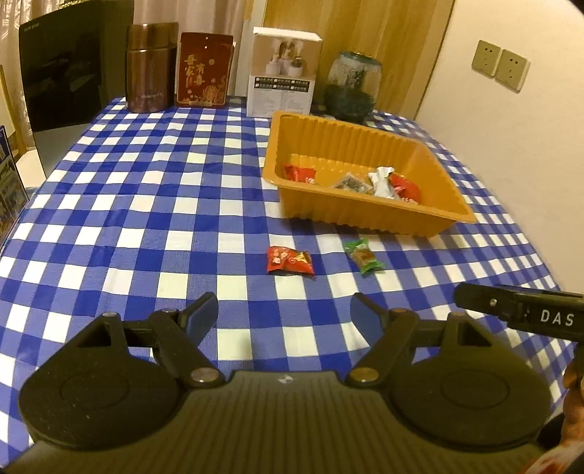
Operator: in the photo, does the red tin at column 204, row 69 have to go down or up to get to the green candy at column 364, row 256?
Robot: down
Operator: If the robot picked up the brown canister, which horizontal direction would it need to carry it to reach the orange tray at column 425, row 168?
Robot: right
Operator: Does the red candy at column 289, row 261 measure over 1.1cm across? Reply YES or NO.
Robot: YES
Operator: To put the brown canister where the green candy at column 364, row 256 is, should it go right or left in the photo?
Robot: right
Operator: Relative to the red candy at column 289, row 261, is the red tin at column 204, row 69 up or down in the image?
Robot: up
Operator: Look at the orange tray at column 425, row 168. Is the red candy at column 289, row 261 closer to the camera than that, or farther?
Robot: closer
